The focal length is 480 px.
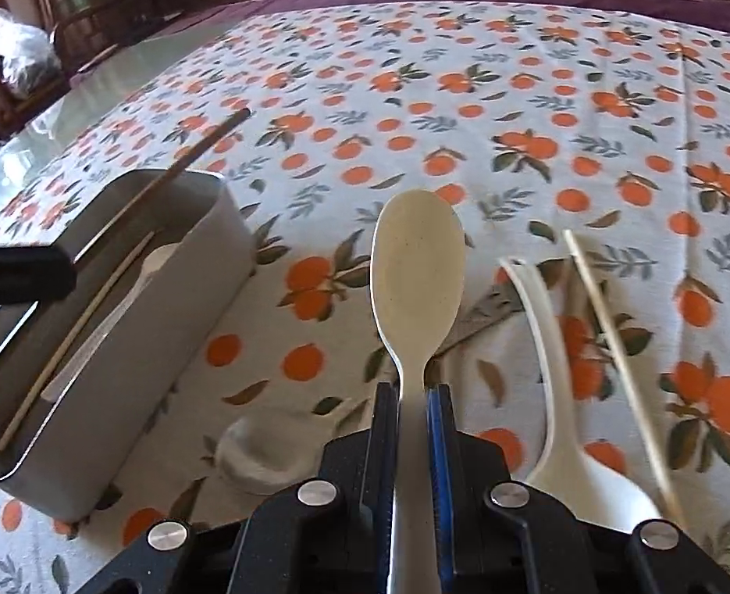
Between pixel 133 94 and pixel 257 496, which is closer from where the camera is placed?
pixel 257 496

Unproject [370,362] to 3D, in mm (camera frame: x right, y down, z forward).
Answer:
(2, 30, 224)

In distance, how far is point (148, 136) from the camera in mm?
480

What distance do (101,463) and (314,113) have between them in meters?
0.33

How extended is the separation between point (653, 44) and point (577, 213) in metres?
0.32

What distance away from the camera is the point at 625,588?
0.06m

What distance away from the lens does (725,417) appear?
0.16 m

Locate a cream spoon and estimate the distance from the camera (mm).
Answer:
[416, 270], 150 mm

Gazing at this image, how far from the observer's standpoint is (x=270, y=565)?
6.3 centimetres

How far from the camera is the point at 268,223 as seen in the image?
0.31 meters

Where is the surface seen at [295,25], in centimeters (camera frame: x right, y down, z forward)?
(-11.4, -40.7, 64.1)

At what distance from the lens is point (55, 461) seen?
175 mm

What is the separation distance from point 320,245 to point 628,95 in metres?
0.28

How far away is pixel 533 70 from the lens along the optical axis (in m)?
0.39

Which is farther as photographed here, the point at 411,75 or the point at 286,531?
the point at 411,75

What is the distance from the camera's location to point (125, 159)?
1.498 feet

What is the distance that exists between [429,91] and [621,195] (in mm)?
205
